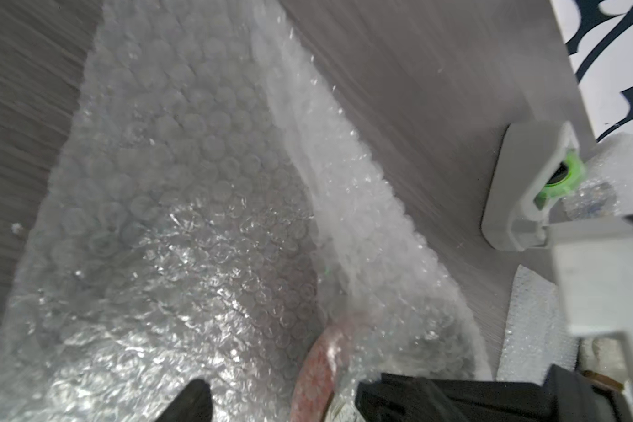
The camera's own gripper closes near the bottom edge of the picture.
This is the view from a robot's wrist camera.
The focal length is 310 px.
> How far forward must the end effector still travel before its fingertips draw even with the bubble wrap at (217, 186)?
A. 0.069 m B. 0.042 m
A
